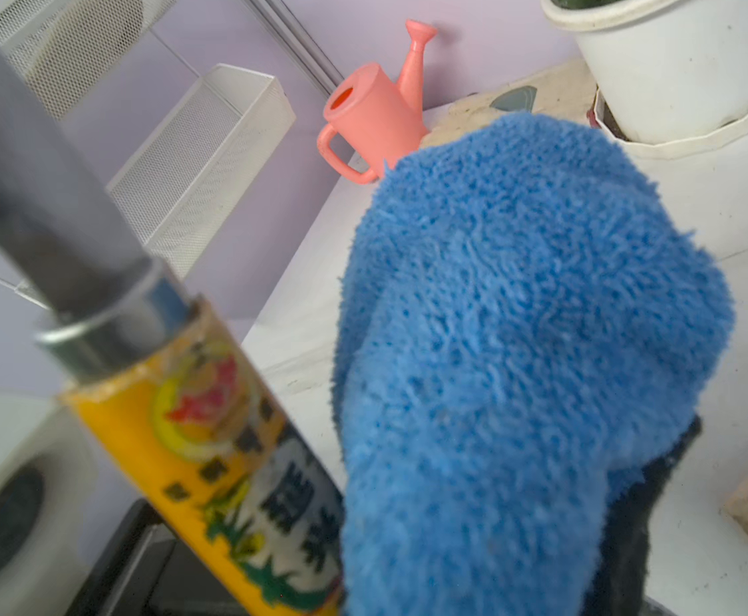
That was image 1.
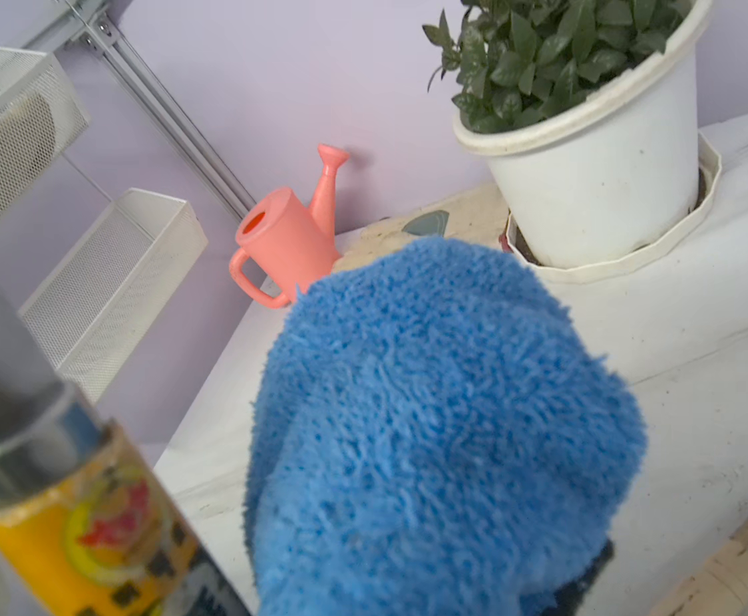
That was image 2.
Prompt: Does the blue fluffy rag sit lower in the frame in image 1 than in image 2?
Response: No

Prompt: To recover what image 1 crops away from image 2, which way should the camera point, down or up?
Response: Up

